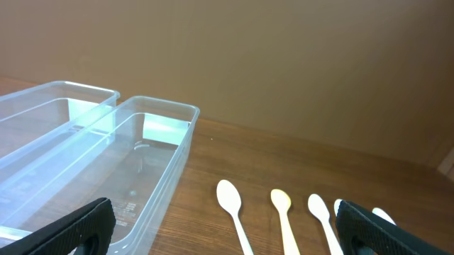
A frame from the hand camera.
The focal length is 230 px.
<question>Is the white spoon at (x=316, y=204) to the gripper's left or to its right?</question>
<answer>right</answer>
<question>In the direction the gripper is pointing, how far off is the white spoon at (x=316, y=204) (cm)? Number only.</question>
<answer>22.1</answer>
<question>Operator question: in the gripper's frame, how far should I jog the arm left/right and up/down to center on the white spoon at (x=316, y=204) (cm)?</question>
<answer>right: 15.0; down: 20.4</answer>
